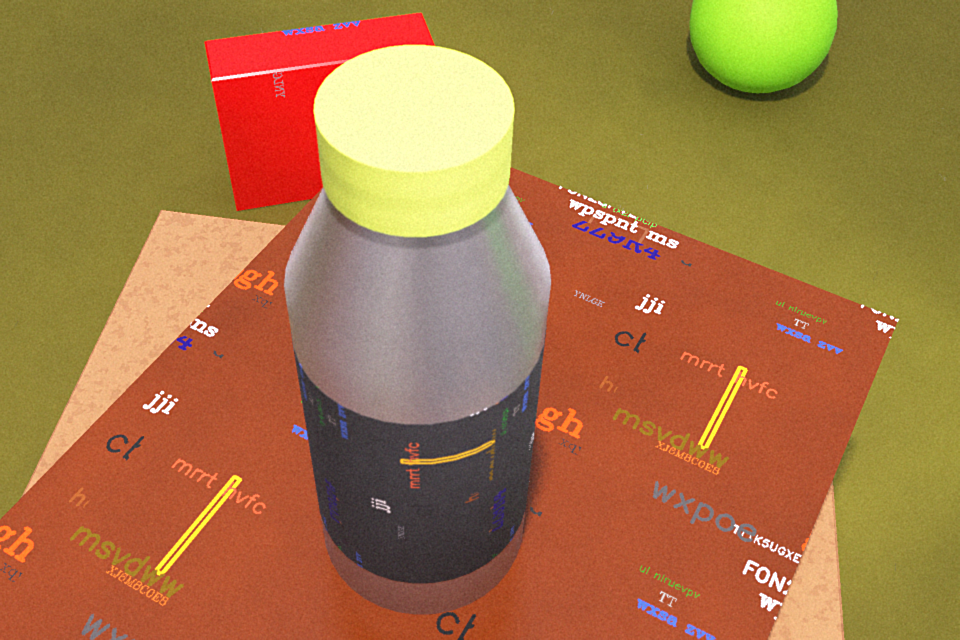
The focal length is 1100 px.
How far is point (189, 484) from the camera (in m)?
0.264
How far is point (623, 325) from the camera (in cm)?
30.1
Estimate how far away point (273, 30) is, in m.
0.566
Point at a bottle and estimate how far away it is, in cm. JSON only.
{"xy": [418, 328], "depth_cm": 17.5}
